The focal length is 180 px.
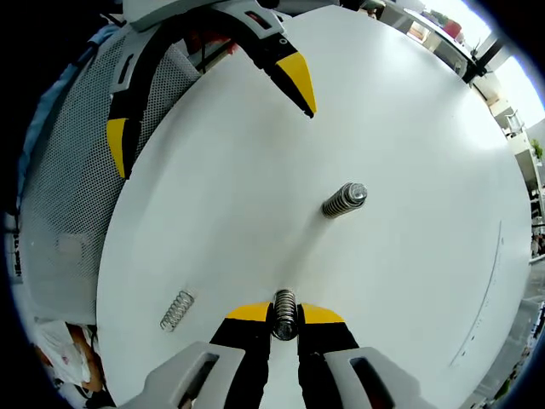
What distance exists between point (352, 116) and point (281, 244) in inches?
6.03

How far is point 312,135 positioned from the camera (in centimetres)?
15.9

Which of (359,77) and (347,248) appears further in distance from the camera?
(359,77)

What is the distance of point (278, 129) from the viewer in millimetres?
159

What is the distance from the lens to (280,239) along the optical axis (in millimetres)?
148

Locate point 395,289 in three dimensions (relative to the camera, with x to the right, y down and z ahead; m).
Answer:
(0.113, 0.071, 0.142)

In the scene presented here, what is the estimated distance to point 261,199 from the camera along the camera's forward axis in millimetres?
152

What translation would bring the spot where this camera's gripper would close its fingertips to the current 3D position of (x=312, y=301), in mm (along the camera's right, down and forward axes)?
(23, 10, 16)

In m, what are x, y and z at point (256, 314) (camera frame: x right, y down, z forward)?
(-0.013, 0.052, 0.085)

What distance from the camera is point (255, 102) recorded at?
0.537ft

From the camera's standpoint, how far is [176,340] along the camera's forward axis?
0.14 m

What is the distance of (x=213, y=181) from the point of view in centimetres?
15.4

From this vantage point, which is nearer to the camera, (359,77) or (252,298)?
(252,298)

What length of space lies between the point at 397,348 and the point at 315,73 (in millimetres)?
345

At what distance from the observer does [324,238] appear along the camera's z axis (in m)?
0.15

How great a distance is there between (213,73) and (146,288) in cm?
27.5

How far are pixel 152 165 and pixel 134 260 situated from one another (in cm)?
10.6

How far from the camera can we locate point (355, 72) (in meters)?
0.17

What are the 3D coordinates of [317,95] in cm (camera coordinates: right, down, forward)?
(4.0, -13.5, 16.5)

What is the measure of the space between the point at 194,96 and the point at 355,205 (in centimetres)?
21.7

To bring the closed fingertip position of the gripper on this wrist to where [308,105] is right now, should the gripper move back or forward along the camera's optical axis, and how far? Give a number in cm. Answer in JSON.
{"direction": "back", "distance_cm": 2.0}

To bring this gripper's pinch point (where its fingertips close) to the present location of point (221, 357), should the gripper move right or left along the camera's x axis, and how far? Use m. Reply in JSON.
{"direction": "left", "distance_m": 0.025}

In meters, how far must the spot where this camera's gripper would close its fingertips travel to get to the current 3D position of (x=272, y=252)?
0.04

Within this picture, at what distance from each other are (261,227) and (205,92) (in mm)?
179

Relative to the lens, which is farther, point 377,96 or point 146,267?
point 377,96
